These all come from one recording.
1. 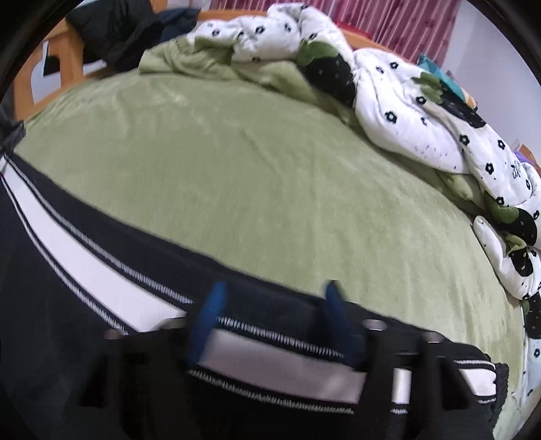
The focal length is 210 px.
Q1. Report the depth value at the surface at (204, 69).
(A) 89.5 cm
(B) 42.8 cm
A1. B

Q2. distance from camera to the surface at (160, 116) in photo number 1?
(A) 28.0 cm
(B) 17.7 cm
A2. A

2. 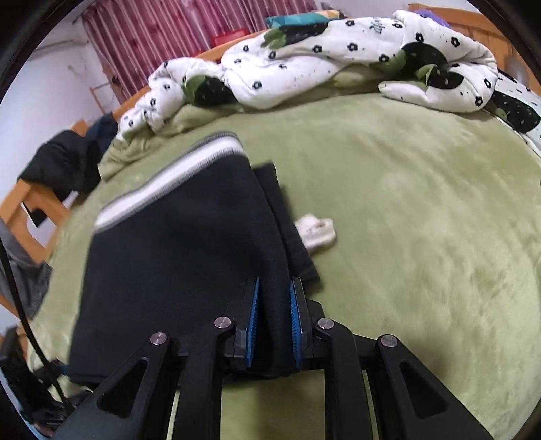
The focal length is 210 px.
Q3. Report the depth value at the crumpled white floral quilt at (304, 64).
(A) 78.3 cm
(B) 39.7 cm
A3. B

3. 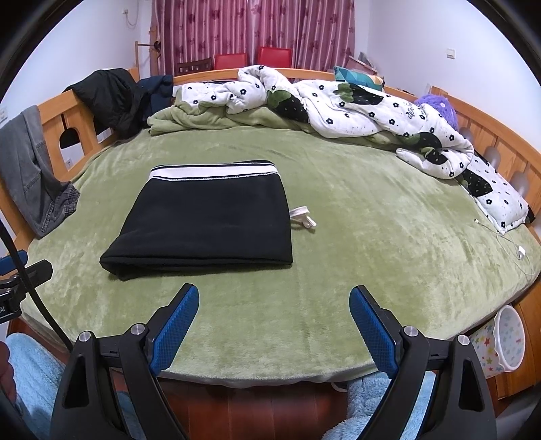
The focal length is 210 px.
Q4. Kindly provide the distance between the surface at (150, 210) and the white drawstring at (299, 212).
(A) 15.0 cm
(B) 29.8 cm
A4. B

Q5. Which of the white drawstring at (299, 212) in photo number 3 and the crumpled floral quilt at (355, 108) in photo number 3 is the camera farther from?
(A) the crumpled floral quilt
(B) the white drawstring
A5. A

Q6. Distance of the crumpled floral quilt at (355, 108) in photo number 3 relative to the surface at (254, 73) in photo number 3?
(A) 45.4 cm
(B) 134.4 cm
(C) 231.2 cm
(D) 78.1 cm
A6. A

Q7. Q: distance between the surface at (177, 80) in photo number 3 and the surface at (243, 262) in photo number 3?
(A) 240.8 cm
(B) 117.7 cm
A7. B

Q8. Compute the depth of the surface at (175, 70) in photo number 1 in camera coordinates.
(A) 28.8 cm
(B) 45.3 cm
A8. B

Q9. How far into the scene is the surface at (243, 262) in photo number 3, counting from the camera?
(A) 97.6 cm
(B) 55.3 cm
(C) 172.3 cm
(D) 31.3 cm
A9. D

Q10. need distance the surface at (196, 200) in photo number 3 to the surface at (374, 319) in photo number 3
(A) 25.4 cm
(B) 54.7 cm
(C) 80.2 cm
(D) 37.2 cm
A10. D

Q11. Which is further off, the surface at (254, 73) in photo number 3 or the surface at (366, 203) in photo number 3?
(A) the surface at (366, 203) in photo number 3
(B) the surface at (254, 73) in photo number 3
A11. B

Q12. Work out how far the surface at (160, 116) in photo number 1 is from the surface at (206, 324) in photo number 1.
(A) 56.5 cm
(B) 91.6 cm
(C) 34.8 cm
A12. C

